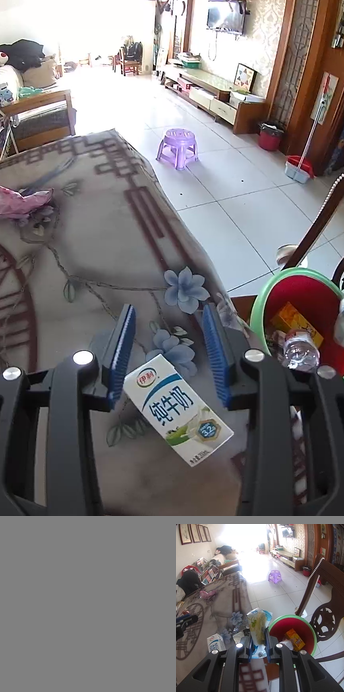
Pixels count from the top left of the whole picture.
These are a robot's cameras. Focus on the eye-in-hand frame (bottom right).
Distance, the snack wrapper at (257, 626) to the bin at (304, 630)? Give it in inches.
That's roughly 14.6 inches.

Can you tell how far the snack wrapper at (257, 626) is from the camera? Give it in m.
It's roughly 0.100 meters from the lens.

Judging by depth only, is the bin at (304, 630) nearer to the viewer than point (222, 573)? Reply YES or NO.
YES

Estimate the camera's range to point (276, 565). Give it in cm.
Close to 242.8 centimeters.

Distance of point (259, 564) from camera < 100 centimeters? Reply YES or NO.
NO

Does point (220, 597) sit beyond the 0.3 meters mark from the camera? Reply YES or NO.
YES

